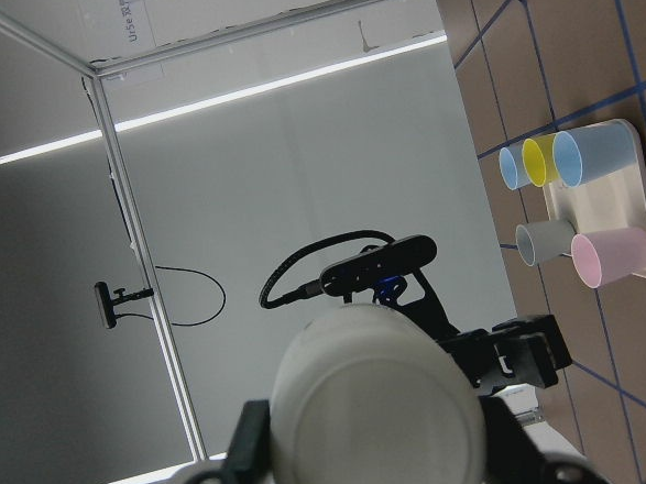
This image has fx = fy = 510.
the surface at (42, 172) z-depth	2.3 metres
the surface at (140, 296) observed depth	1.3 metres
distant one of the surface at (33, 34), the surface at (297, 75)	the surface at (297, 75)
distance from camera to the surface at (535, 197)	1.0 metres
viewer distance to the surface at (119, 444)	2.5 metres
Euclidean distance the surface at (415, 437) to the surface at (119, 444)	2.7 metres
